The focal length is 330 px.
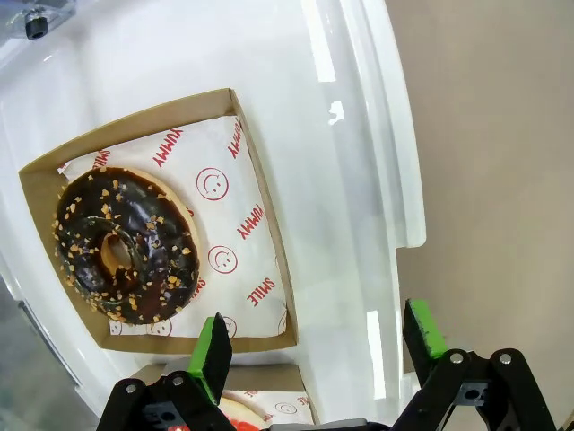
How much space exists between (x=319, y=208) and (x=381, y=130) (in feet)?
0.17

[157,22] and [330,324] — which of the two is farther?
[330,324]

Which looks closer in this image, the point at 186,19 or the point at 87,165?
the point at 186,19

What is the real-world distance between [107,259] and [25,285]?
13.2cm

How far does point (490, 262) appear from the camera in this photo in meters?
0.18

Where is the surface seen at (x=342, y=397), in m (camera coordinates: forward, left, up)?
(0.213, -0.041, -0.130)

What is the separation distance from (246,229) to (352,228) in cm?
5.6

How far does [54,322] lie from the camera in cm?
22.0

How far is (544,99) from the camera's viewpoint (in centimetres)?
13.8

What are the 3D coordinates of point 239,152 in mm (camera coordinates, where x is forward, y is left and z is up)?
(156, 23, 33)

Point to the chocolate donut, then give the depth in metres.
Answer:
[126,242], 0.152 metres

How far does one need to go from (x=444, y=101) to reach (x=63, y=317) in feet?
1.02

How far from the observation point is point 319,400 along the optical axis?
216mm

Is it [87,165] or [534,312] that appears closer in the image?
[87,165]

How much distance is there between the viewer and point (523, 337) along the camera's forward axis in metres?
0.20

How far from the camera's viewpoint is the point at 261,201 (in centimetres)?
16.3

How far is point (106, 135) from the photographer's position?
141mm

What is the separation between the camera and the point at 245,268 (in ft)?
0.59
